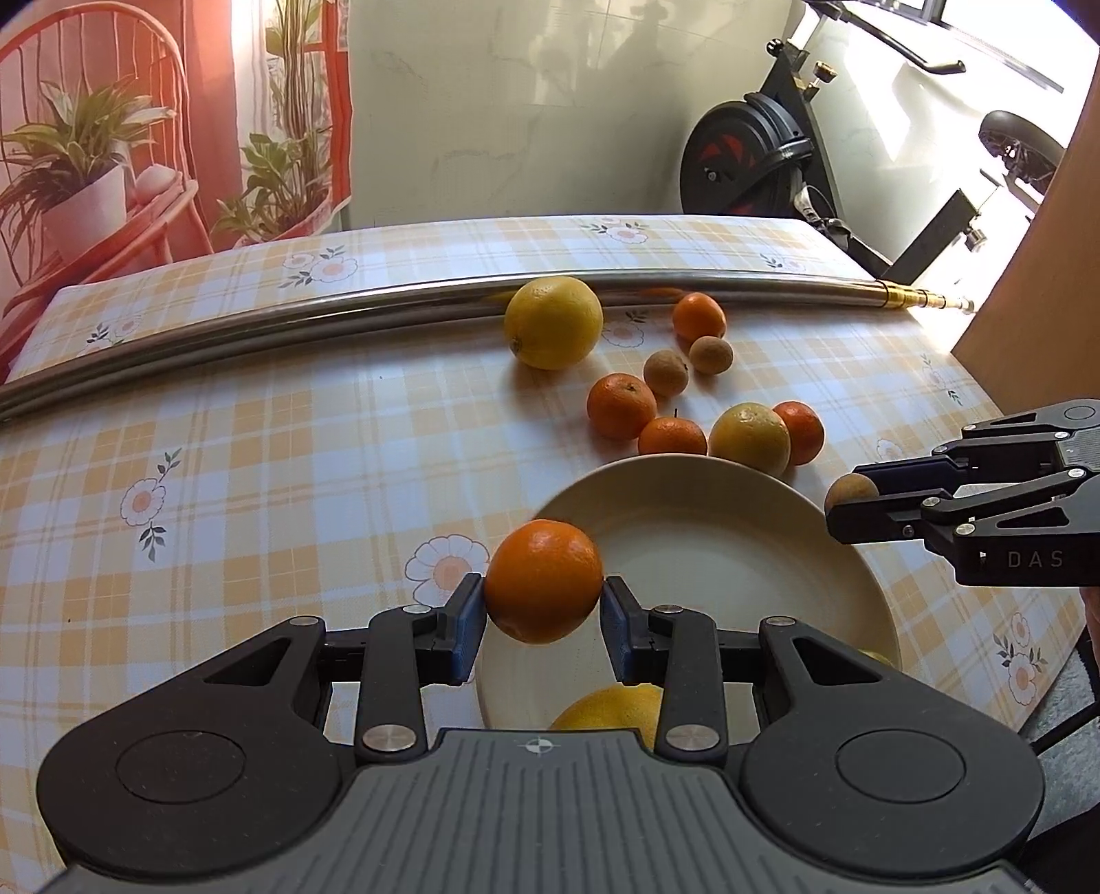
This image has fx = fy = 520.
1. If you stretched a string from the yellow citrus at (x=606, y=709) straight to the cream plate at (x=722, y=551), how long would it be? No need to be exact. Reply in plain English.
approx 124 millimeters
2. How much distance lies between the orange at (x=544, y=578) and the small brown fruit at (x=851, y=489), point to point? No need to be exact. Reply in plain English.
145 millimeters
3. Which is farther out, the yellow citrus or the exercise bike? Reply in plain English.
The exercise bike is the more distant one.
